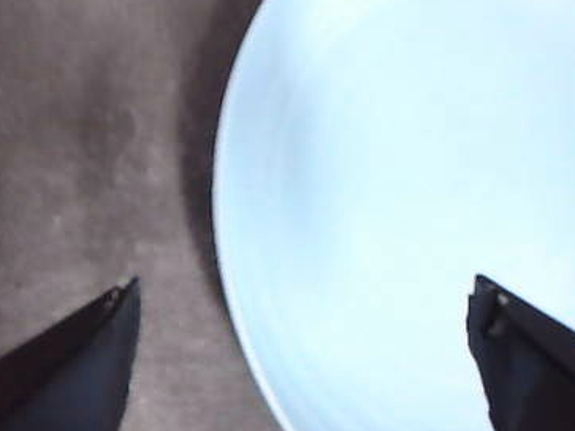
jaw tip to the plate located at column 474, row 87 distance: 13.7 cm
